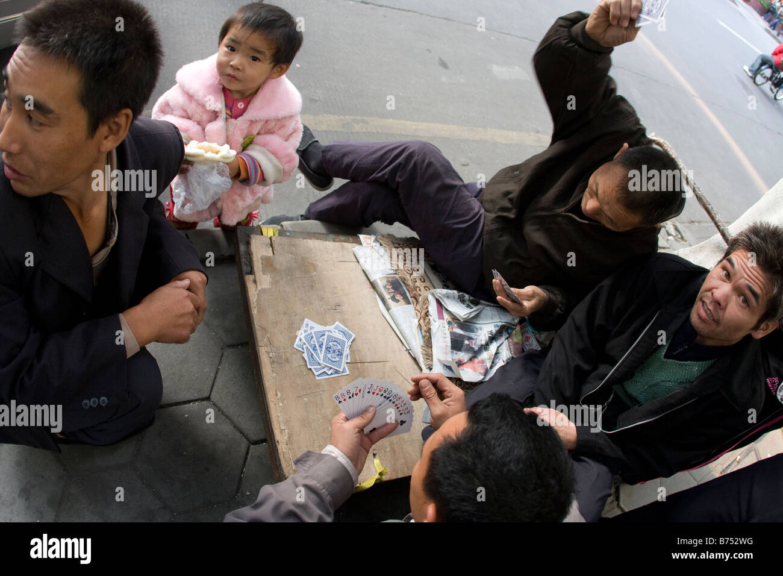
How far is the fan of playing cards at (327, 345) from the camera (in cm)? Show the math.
Edge pixels: (294, 343), (351, 343)
Actual size ≈ 24.8 cm
Size in pixels = 351 - 294 = 57 px
Focal length ≈ 530 px
Distance from the camera = focal length × actual size / size in pixels = 530 × 24.8 / 57 = 230.6 cm
